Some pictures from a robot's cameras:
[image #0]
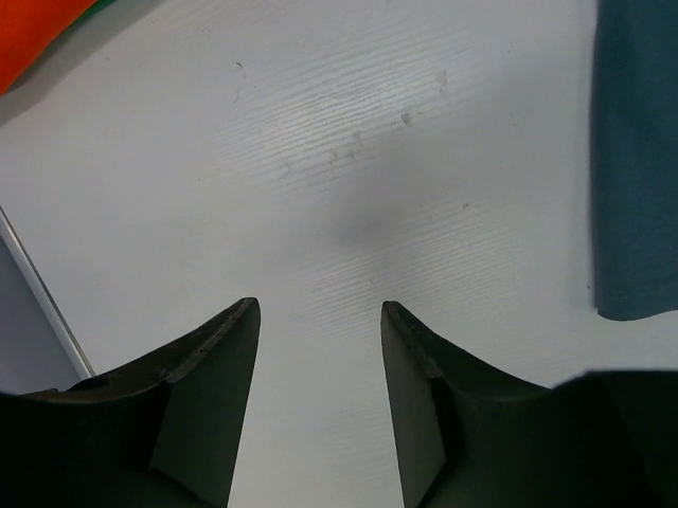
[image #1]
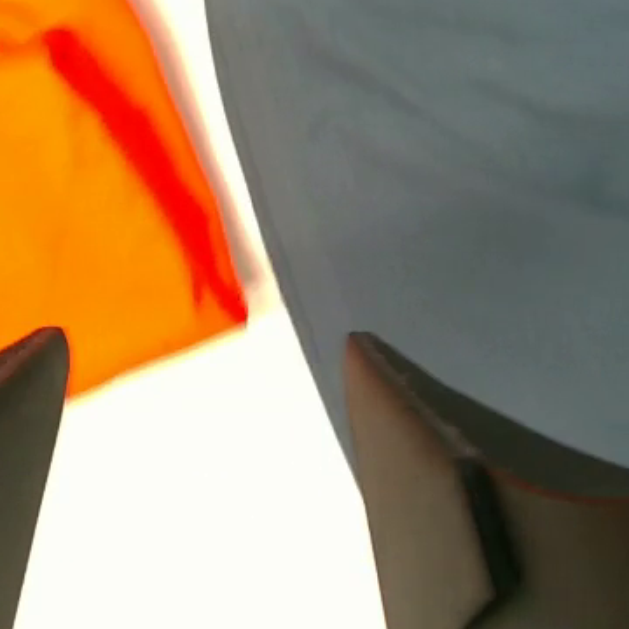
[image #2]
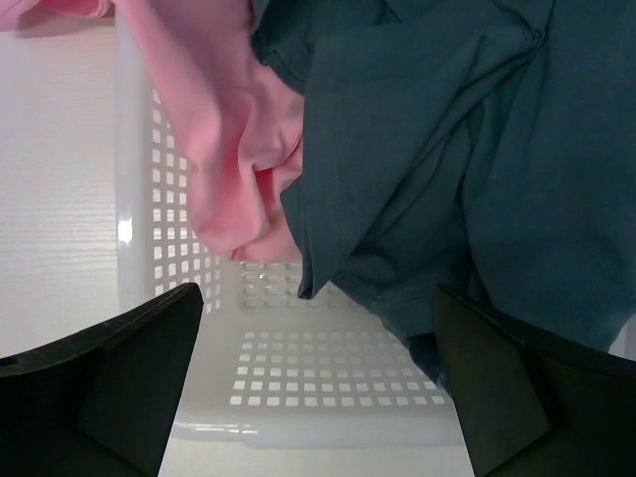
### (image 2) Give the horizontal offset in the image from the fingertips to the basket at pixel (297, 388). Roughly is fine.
1 centimetre to the left

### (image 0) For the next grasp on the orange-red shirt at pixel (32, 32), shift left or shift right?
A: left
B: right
A

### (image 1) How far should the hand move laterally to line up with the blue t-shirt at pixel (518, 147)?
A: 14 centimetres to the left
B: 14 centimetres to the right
B

